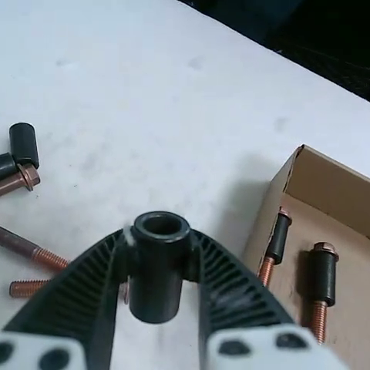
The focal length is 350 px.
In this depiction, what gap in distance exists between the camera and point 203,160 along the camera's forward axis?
298mm

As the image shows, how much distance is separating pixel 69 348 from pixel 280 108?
1.108 feet

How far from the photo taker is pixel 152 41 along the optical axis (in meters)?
0.381

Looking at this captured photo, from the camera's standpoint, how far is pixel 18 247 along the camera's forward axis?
20.6 centimetres

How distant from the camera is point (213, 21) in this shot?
1.441 feet

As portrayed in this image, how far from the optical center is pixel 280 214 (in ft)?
0.835

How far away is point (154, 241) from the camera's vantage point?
0.114m

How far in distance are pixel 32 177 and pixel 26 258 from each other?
0.179ft

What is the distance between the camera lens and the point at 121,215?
247 millimetres

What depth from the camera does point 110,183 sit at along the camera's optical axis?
0.260 meters

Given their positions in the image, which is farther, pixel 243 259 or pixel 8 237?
pixel 243 259

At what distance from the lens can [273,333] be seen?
0.079 m

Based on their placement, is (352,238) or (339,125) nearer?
(352,238)

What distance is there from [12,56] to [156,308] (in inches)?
11.39

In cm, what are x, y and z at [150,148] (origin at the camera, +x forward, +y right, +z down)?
(29.0, -2.9, -3.1)

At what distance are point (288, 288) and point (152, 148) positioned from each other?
0.150m

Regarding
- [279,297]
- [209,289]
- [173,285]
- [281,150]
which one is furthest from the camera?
[281,150]

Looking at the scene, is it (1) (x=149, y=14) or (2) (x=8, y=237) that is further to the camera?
(1) (x=149, y=14)

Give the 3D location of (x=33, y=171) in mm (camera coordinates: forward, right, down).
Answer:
(232, -102, -9)

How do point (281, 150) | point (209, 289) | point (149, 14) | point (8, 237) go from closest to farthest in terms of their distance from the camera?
1. point (209, 289)
2. point (8, 237)
3. point (281, 150)
4. point (149, 14)

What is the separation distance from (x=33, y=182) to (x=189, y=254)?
155 millimetres

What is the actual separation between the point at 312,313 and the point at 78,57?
0.297 meters

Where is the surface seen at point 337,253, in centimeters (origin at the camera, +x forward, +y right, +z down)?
(27.5, 11.9, 5.3)
